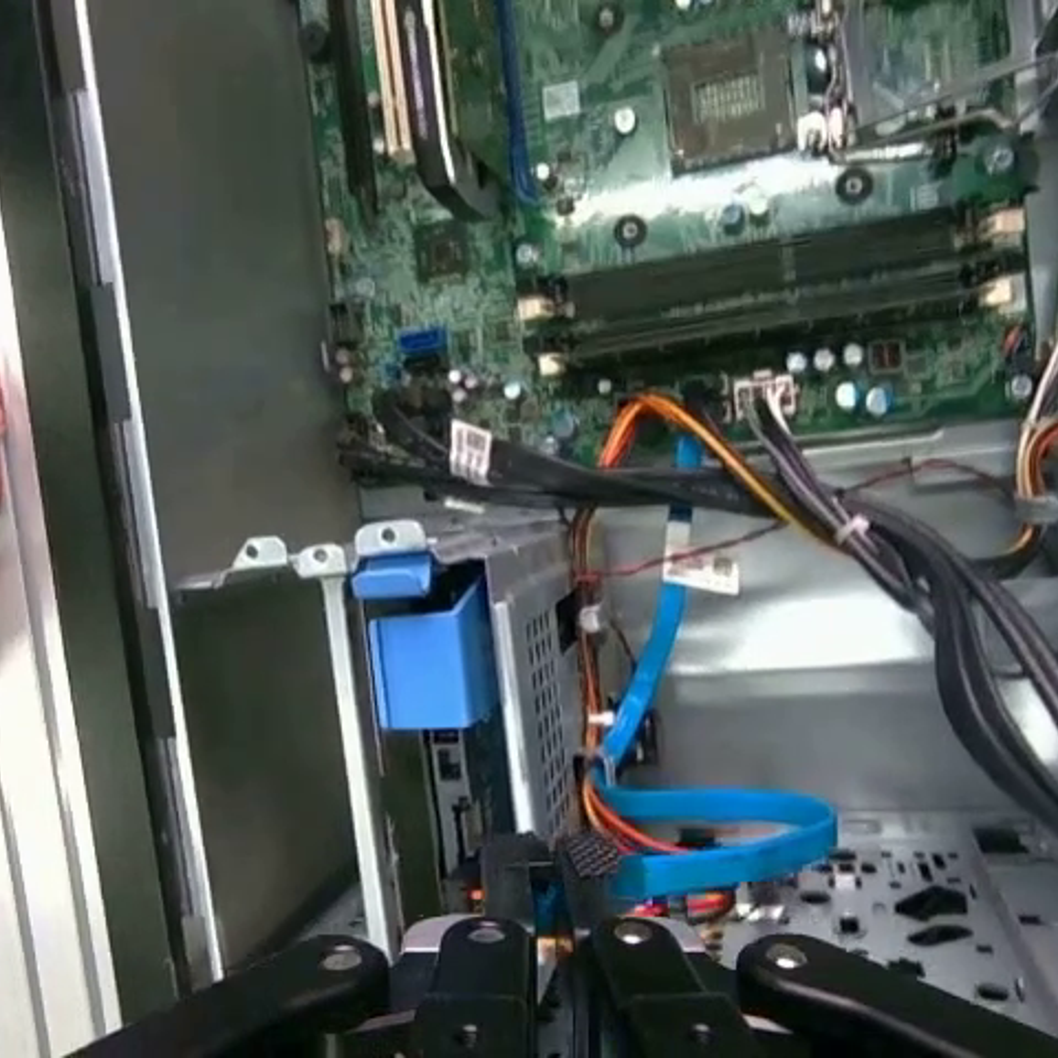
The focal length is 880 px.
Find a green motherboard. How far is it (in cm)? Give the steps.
Location: (693, 230)
Opposite edges: (327, 229), (1023, 229)
Span in the image = 1023 - 327 = 696 px
Real span ≈ 24.3 cm
Depth = focal length × real span / span in the image = 880 × 24.3 / 696 = 30.7 cm
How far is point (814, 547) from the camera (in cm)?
32.2
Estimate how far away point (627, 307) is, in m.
0.31
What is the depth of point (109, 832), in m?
0.21
